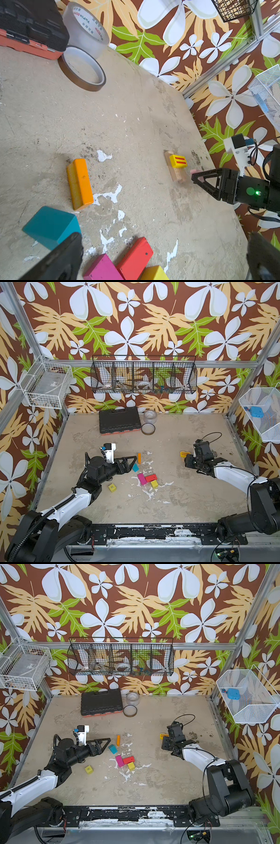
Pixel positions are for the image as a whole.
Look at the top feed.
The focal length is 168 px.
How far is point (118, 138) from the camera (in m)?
0.343
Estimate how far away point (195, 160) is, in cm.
59.3
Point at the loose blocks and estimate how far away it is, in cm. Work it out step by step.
Location: (135, 260)
Endpoints: (125, 253), (144, 268)
Apparent span = sqrt((144 - 125)^2 + (268 - 253)^2) = 24 px
Real span ≈ 3.5 cm
Distance from the camera = focal length * real span / apparent span = 168 * 3.5 / 24 = 24.5 cm
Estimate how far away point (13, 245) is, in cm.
16.4
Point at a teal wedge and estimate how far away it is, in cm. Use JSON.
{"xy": [50, 226], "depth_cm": 17.8}
